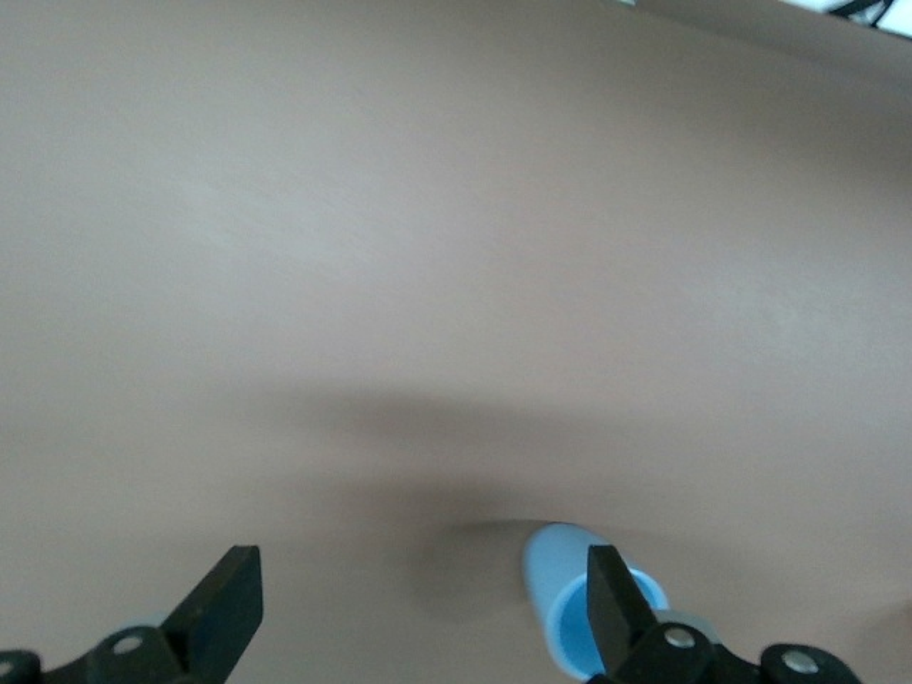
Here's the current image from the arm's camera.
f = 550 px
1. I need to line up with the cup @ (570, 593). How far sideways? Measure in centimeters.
right: 7.6 cm
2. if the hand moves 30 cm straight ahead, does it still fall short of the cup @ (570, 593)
no
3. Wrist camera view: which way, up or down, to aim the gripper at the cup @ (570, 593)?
down
